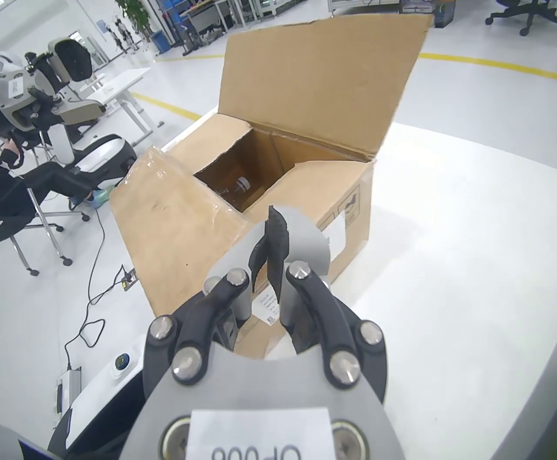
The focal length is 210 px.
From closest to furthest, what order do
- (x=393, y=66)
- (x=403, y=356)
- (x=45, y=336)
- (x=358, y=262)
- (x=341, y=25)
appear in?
1. (x=393, y=66)
2. (x=341, y=25)
3. (x=403, y=356)
4. (x=358, y=262)
5. (x=45, y=336)

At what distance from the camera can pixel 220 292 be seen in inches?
3.13

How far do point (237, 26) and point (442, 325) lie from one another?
609.2 centimetres

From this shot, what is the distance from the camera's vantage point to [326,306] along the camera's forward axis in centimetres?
7.3

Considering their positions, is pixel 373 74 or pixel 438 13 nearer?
pixel 373 74

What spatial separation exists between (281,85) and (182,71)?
471.6 centimetres

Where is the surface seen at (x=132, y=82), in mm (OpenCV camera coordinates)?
(-1160, -1193, 1709)

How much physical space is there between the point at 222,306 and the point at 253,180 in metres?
0.396

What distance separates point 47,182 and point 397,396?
233.1cm

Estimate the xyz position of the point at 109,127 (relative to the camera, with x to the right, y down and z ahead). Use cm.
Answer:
(-266.5, -158.2, 337.8)

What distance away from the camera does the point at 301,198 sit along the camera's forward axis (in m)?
0.216

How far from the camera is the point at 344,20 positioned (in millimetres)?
192

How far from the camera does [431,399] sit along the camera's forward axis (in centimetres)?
19.9

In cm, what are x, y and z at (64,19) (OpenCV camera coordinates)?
(-509.8, -509.0, 448.5)

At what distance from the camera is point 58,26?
448.1 cm

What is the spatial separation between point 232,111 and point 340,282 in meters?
0.325

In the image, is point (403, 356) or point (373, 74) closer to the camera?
point (373, 74)

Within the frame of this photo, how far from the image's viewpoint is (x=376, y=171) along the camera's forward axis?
0.383m

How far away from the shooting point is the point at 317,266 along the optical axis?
0.096 meters

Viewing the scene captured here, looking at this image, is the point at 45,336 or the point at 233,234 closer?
the point at 233,234

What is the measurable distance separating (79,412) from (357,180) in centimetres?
100.5

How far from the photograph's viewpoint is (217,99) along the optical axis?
96.58 inches

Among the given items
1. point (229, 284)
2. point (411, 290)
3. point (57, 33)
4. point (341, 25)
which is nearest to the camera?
point (229, 284)
